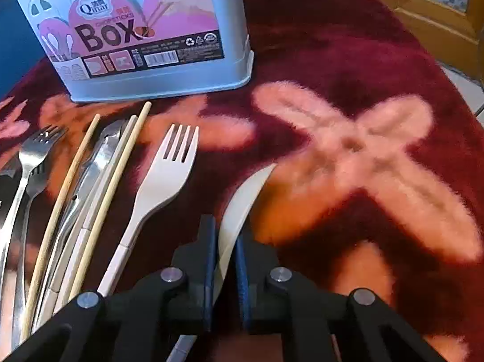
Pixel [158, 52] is 3.7 cm above the work surface.
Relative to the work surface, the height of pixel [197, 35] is 4.6 cm.
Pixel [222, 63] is 2.0 cm above the work surface.
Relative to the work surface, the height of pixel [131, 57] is 3.6 cm.
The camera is 11.3 cm above the work surface.
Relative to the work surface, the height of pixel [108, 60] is 3.7 cm.
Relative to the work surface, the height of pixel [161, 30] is 5.5 cm.
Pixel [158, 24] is 6.0 cm above the work surface.
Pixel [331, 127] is 0.0 cm above the work surface.
